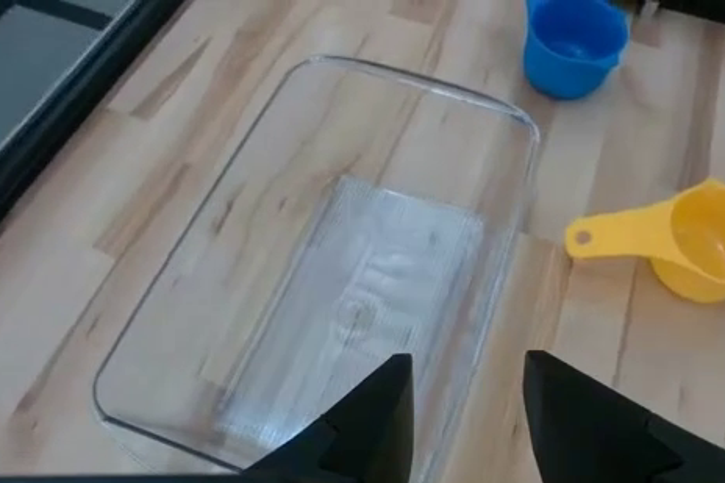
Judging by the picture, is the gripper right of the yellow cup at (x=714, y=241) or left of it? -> Left.
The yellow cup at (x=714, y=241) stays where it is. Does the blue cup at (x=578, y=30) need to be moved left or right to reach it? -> Right.
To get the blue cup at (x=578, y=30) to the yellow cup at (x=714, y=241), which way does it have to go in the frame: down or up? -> Down.
